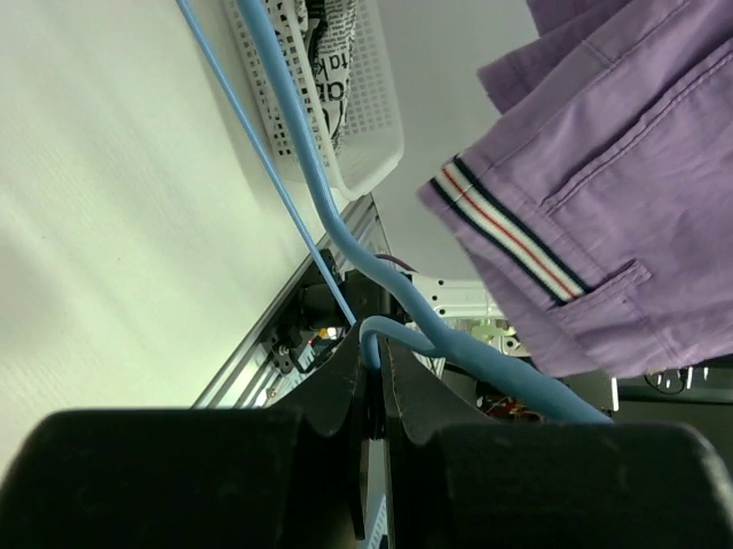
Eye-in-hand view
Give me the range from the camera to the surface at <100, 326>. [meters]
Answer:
Maybe 0.352 meters.
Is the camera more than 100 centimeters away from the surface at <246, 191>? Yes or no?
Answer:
No.
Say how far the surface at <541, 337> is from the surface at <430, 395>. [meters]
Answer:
roughly 0.221 meters
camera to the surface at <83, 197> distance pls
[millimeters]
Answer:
The surface at <83, 197> sits about 345 millimeters away.
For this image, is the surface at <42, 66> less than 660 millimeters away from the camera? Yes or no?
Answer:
Yes.
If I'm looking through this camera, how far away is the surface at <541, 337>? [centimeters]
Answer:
28.3 centimeters from the camera.
